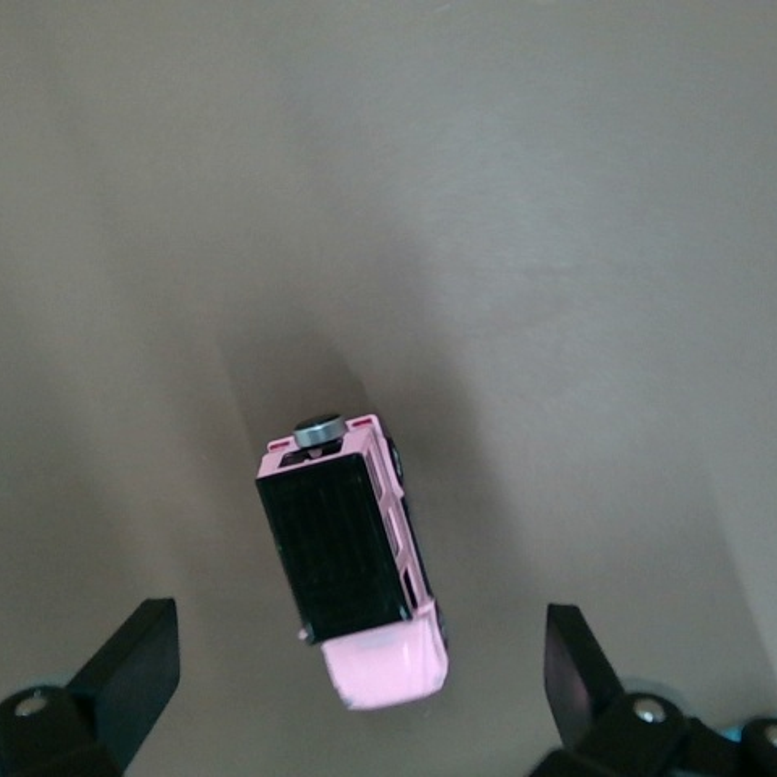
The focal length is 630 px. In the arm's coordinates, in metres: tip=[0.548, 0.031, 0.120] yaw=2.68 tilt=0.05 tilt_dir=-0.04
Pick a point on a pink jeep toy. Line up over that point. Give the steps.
Pink jeep toy: at (331, 476)
Spot straight below the gripper: (383, 539)
Error right in the image ≈ -0.018 m
Error up in the image ≈ 0.023 m
Image right, in the arm's axes = (cos(yaw), sin(yaw)) = (cos(2.68), sin(2.68)) = (-0.895, 0.445)
Image up, in the arm's axes = (-sin(yaw), cos(yaw)) = (-0.445, -0.895)
Move = error right * image right + error up * image up = -0.018 * (-0.895, 0.445) + 0.023 * (-0.445, -0.895) = (0.006, -0.029) m
Goal = tip + move = (0.548, 0.031) + (0.006, -0.029) = (0.554, 0.002) m
Distance to move = sqrt(0.006^2 + (-0.029)^2) = 0.030 m
Already lined up (within 0.02 m)? 0.030 >= 0.02, so no
